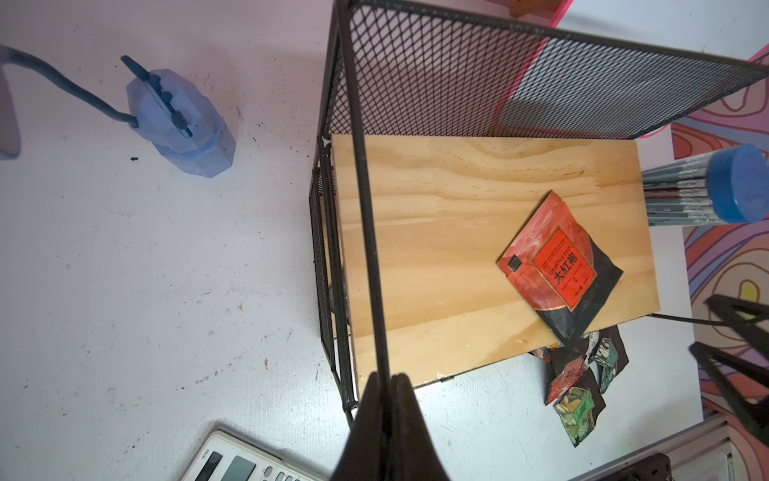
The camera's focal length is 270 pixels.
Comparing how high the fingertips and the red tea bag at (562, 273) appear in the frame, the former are lower.
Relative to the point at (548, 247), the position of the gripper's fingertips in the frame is lower.
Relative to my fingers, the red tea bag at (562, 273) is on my right.
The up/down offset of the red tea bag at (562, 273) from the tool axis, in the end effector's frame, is 1.2 in down.
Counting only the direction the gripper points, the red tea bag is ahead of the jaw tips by 4.4 in.
